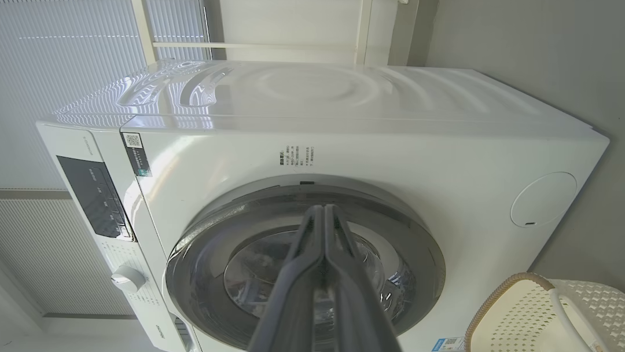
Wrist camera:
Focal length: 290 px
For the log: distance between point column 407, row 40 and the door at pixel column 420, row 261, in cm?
around 69.9 cm
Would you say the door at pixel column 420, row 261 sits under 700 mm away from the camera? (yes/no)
yes
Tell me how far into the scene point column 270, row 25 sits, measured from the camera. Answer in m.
around 0.906 m
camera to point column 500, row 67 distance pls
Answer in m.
around 0.554 m
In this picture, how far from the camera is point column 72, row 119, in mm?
around 367 mm
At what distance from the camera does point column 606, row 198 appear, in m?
around 0.365 m
